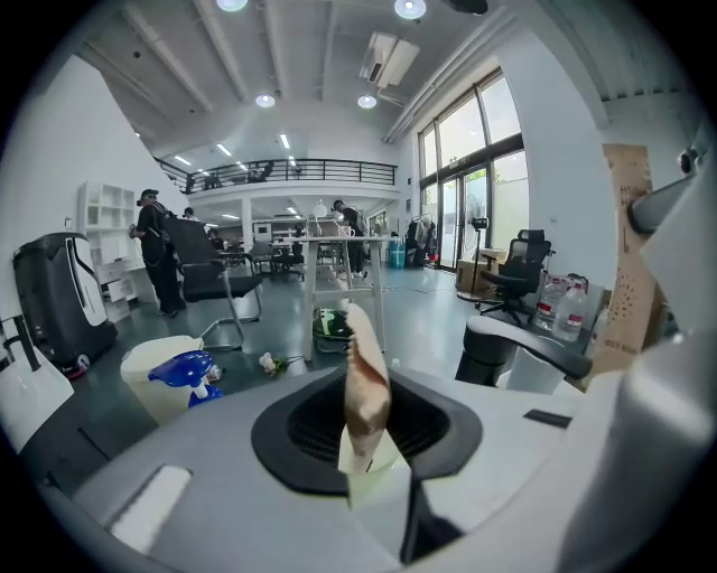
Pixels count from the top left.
### How far would I have to move to get from the surface at (433,364) to the surface at (297,187) in a straight line? (in cm) Round it. Tell me briefly.
Measured in 3D, the distance from the surface at (433,364) to the surface at (297,187) is 561 cm.

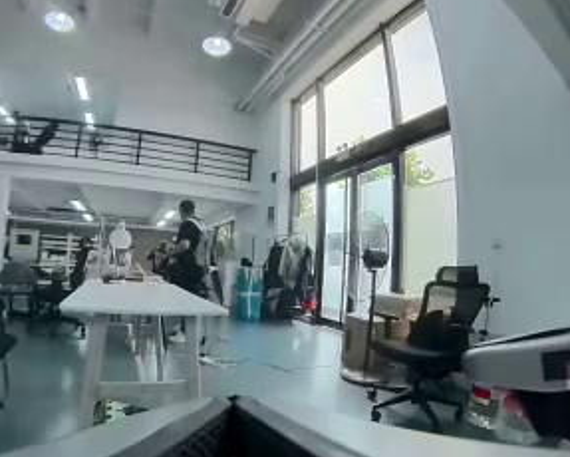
### How far would I have to move to get from the surface at (384,18) to the surface at (479,434) in a straight line? (in cm) Round it. Tell me briefly.
Measured in 3D, the distance from the surface at (384,18) to the surface at (479,434) is 473 cm.

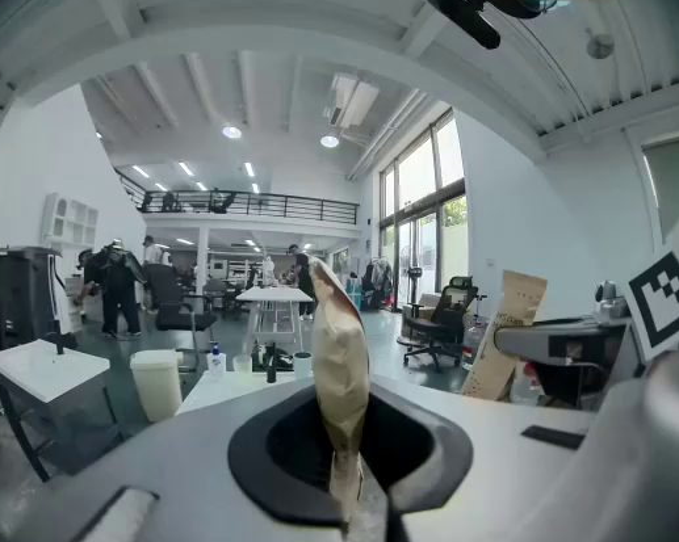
### How far would I have to move to get from the surface at (251,181) to the surface at (330,156) in a straight line? (in cm) Round it. Tell me briefly.
Measured in 3D, the distance from the surface at (251,181) to the surface at (330,156) is 325 cm.

